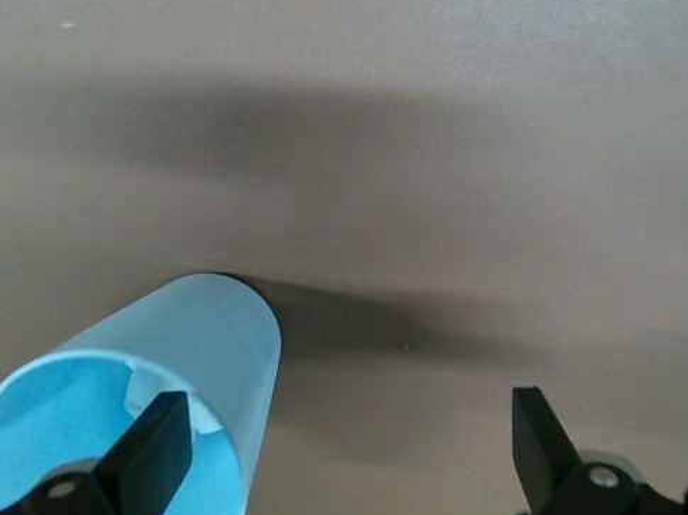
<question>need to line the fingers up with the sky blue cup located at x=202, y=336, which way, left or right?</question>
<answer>left</answer>
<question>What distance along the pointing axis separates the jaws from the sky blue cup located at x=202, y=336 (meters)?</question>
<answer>0.017 metres</answer>
